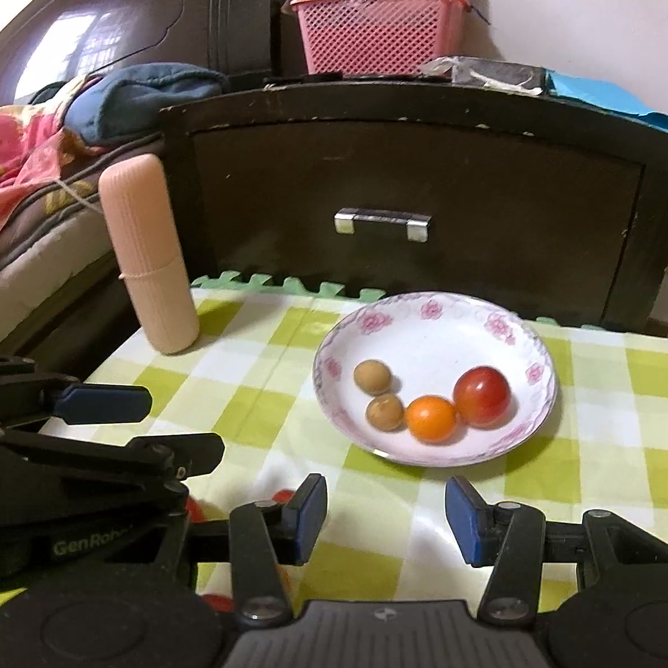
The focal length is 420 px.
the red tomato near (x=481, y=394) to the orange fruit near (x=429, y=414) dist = 4 centimetres
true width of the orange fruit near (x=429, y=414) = 3 centimetres
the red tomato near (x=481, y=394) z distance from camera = 27 centimetres
